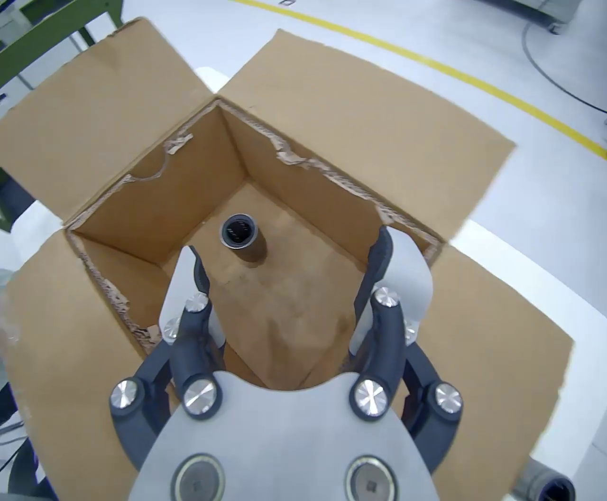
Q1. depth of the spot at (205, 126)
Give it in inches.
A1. roughly 11.0in

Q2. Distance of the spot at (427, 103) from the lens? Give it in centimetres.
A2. roughly 20.8cm

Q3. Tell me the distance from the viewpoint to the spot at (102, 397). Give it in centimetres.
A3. roughly 16.4cm

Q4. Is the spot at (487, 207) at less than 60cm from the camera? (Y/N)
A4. N

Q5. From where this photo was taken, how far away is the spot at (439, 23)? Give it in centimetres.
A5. roughly 160.5cm

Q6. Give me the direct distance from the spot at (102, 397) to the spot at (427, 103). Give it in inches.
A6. roughly 15.0in

